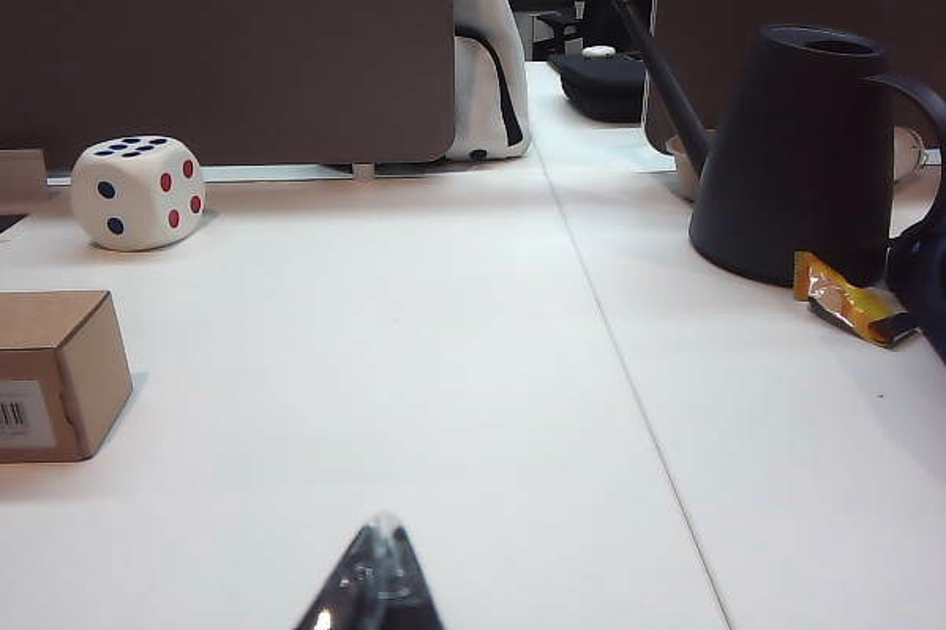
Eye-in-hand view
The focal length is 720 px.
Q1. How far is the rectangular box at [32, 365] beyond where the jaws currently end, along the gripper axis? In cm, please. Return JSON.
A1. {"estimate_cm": 20}

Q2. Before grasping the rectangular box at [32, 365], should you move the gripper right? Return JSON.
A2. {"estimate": false}

